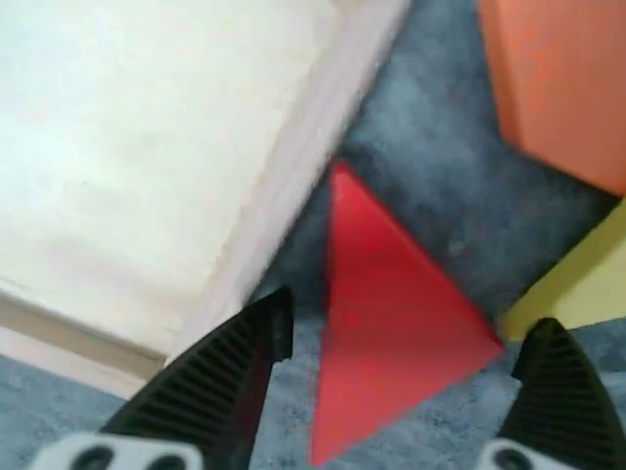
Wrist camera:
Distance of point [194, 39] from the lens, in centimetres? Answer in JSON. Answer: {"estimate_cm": 9.5}
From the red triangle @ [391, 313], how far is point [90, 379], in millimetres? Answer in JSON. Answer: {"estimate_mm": 85}
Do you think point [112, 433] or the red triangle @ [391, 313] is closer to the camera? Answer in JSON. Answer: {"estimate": "point [112, 433]"}
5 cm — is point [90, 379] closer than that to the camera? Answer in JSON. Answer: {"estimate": false}
